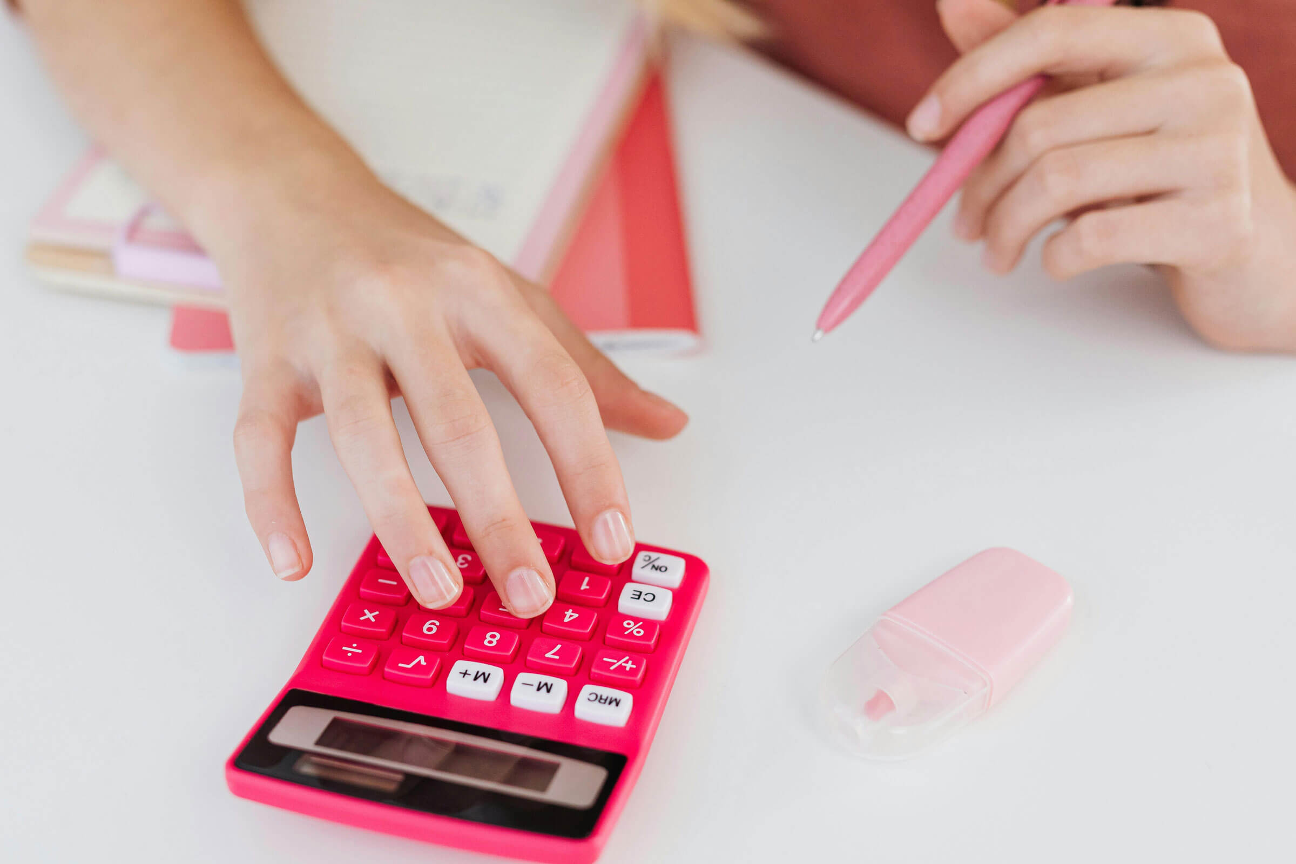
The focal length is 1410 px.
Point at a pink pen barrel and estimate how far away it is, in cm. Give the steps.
Position in the image: (928, 200)
Opposite edges: (819, 329), (1037, 75)
Size in pixels = √((1037 - 819)² + (329 - 75)²) = 335 px
Physical size ≈ 9.7 cm
Distance = focal length · physical size / size in pixels = 1410 · 9.7 / 335 = 40.8 cm
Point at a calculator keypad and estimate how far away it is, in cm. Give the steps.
Position in the image: (511, 640)
Opposite edges: (327, 643), (684, 625)
Size in pixels = √((684 - 327)² + (643 - 625)²) = 357 px
Physical size ≈ 8.6 cm
Distance = focal length · physical size / size in pixels = 1410 · 8.6 / 357 = 34.0 cm
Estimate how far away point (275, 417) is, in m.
0.373
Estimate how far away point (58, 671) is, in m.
0.347
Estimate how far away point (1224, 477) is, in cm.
39.3
